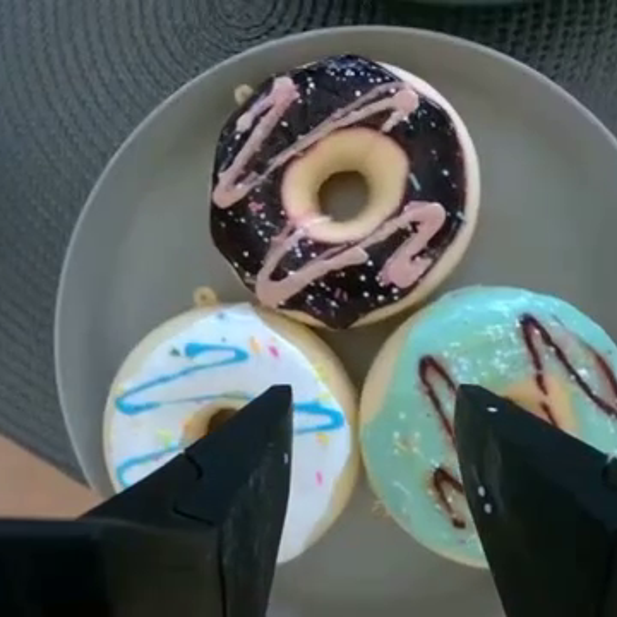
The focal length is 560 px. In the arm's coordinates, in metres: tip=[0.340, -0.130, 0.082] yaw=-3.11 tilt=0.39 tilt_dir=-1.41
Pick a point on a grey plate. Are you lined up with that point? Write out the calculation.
Grey plate: at (609, 223)
Going straight down, the gripper lands at: (351, 385)
Offset right in the image: about 0.081 m
Offset up in the image: about 0.049 m
Image right, in the arm's axes = (cos(yaw), sin(yaw)) = (cos(-3.11), sin(-3.11)) = (-1.000, -0.032)
Image up, in the arm's axes = (-sin(yaw), cos(yaw)) = (0.032, -1.000)
Move = offset right * image right + offset up * image up = 0.081 * (-1.000, -0.032) + 0.049 * (0.032, -1.000) = (-0.079, -0.052) m
Goal = tip + move = (0.340, -0.130) + (-0.079, -0.052) = (0.261, -0.182) m
Distance to move = sqrt((-0.079)^2 + (-0.052)^2) = 0.095 m
Lined up (within 0.02 m)? 0.095 >= 0.02, so no
